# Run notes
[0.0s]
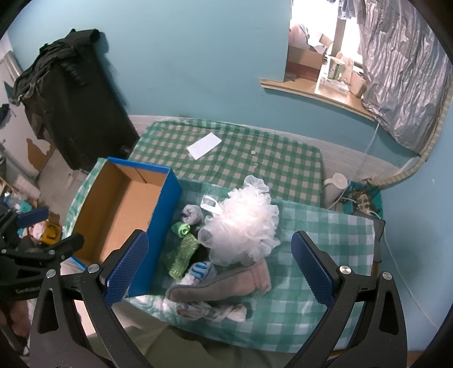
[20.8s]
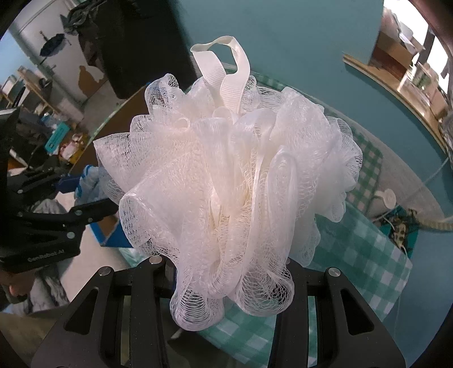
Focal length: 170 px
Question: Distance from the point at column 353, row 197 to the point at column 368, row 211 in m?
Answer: roughly 0.109 metres

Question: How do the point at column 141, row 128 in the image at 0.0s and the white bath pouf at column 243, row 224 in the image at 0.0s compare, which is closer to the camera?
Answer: the white bath pouf at column 243, row 224 in the image at 0.0s

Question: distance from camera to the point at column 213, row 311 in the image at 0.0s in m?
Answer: roughly 0.286 metres

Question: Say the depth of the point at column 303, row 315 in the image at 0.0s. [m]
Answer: roughly 0.288 metres

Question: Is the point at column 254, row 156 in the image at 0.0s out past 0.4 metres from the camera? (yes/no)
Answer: yes

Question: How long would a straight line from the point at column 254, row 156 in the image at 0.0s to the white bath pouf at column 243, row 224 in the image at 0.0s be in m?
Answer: roughly 0.682 metres

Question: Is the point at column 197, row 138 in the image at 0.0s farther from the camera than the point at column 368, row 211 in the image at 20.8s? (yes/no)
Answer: yes

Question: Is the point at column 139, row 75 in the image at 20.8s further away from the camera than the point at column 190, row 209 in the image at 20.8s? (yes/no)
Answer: yes

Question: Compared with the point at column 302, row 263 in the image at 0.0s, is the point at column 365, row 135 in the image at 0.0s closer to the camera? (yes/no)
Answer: no

